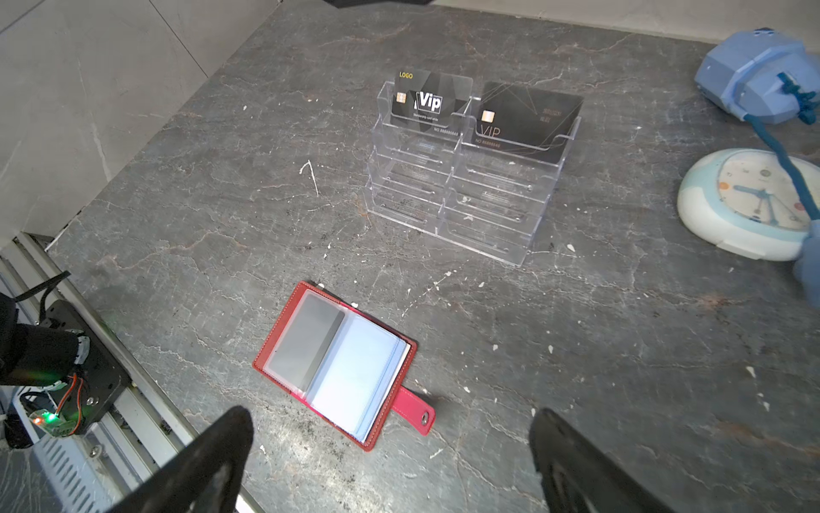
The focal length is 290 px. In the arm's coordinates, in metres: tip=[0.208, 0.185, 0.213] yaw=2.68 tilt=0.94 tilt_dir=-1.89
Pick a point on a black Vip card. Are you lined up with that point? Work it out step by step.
Black Vip card: at (522, 114)
Where the gripper would land if lowered straight down: (428, 411)
Gap right in the picture ~ 0.109 m
Gap up in the picture ~ 0.233 m
Picture right, in the arm's axes = (cos(yaw), sin(yaw)) = (cos(2.68), sin(2.68)) = (-0.895, 0.445)
Picture up, in the arm's axes = (-sin(yaw), cos(yaw)) = (-0.445, -0.895)
Move = gap right * picture right + gap up * picture up = 0.109 * (-0.895, 0.445) + 0.233 * (-0.445, -0.895) = (-0.201, -0.160) m
Goal = tip + move = (0.208, 0.185) + (-0.201, -0.160) = (0.007, 0.025) m
Length of the move = sqrt((-0.201)**2 + (-0.160)**2) = 0.257 m
Lined up (within 0.02 m)? 0.257 >= 0.02, so no
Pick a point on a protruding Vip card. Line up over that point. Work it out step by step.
Protruding Vip card: at (431, 95)
Where the gripper would land if lowered straight down: (428, 411)
Gap right in the picture ~ 0.026 m
Gap up in the picture ~ 0.279 m
Picture right, in the arm's axes = (cos(yaw), sin(yaw)) = (cos(2.68), sin(2.68)) = (-0.895, 0.445)
Picture up, in the arm's axes = (-sin(yaw), cos(yaw)) = (-0.445, -0.895)
Move = gap right * picture right + gap up * picture up = 0.026 * (-0.895, 0.445) + 0.279 * (-0.445, -0.895) = (-0.147, -0.238) m
Goal = tip + move = (0.208, 0.185) + (-0.147, -0.238) = (0.061, -0.053) m
Length of the move = sqrt((-0.147)**2 + (-0.238)**2) = 0.280 m
Lined up already (within 0.02 m)? 0.280 >= 0.02, so no
